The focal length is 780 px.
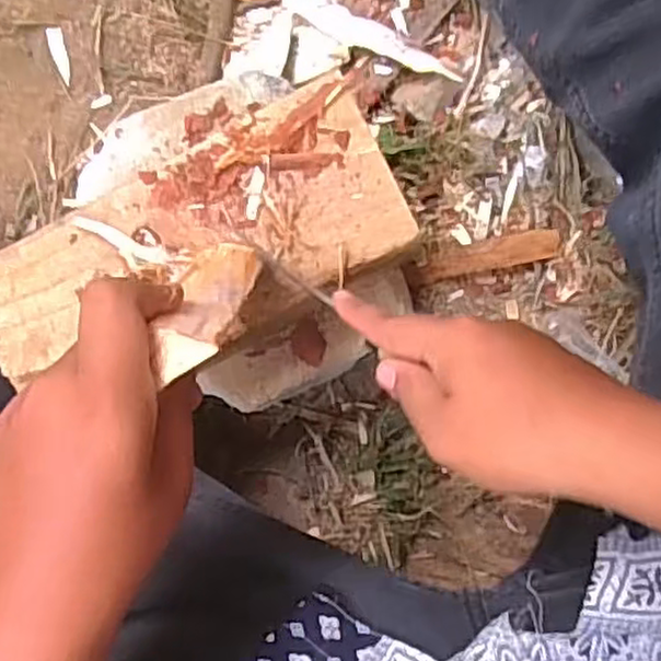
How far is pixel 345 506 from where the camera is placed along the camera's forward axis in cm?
59.6

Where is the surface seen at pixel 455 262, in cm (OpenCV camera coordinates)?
(9.6, -5.2, 59.8)

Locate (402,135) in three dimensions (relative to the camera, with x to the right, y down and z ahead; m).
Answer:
(0.055, -0.150, 0.600)

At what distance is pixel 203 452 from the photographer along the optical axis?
620mm

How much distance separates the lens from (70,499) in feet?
0.970

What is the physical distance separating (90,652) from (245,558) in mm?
147

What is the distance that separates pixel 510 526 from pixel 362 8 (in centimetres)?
40.8

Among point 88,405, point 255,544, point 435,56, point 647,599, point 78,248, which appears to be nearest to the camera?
point 88,405

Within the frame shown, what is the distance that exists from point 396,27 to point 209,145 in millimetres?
205

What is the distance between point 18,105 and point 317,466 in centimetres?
36.7

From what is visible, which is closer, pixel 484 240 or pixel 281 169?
pixel 281 169

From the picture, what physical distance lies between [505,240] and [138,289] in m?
0.354

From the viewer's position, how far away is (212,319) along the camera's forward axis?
0.341 meters

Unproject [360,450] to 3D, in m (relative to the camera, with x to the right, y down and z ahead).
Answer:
(0.023, 0.091, 0.591)

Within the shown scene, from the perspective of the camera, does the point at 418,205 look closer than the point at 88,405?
No

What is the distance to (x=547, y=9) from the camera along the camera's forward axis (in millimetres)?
444

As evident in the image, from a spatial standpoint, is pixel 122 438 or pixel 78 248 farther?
pixel 78 248

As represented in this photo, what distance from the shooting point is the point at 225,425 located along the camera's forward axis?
2.002ft

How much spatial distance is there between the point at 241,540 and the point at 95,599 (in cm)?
15.5

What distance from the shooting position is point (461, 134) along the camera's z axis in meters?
0.596

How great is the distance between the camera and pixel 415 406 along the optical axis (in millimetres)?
357

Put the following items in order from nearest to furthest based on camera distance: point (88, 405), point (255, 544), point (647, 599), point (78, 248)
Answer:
1. point (88, 405)
2. point (647, 599)
3. point (255, 544)
4. point (78, 248)

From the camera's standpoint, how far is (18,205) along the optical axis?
0.622 meters
